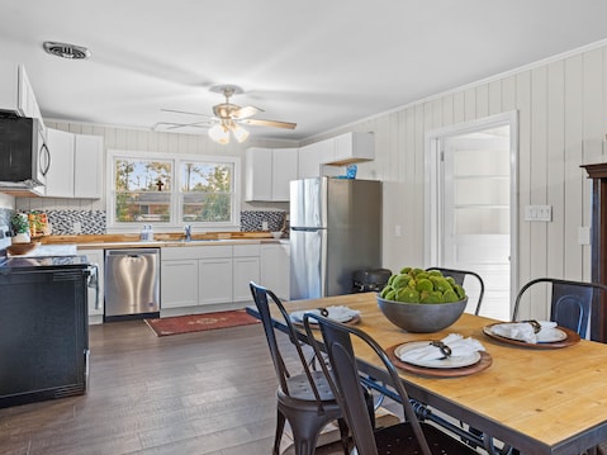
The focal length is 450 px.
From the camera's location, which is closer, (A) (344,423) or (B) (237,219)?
(A) (344,423)

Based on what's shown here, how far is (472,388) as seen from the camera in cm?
122

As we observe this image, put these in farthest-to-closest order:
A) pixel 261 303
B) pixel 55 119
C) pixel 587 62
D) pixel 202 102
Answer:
pixel 55 119
pixel 202 102
pixel 587 62
pixel 261 303

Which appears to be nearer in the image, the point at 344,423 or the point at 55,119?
the point at 344,423

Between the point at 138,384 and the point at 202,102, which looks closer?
the point at 138,384

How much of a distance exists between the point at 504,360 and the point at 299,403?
0.85 metres

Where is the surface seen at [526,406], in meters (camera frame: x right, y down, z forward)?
(0.56, 0.45, 1.11)

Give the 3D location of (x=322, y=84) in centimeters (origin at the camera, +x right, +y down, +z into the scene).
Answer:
(17, -125, 388)

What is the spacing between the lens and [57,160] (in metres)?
5.12

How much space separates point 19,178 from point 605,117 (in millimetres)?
3812

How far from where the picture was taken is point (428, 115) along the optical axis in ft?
14.0

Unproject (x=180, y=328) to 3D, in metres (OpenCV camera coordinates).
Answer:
(-1.31, 1.08, 4.85)

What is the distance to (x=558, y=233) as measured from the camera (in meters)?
3.13

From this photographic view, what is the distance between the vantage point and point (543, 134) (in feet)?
10.6

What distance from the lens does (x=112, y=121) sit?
544cm

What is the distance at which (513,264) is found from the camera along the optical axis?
3.46 m

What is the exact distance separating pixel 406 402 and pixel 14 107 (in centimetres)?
286

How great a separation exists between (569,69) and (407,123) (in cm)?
170

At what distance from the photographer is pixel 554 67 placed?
3.14 metres

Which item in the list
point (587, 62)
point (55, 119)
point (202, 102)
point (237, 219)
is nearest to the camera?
point (587, 62)

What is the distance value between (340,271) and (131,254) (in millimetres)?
2397

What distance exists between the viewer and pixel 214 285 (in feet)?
18.4

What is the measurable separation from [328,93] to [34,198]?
3710mm
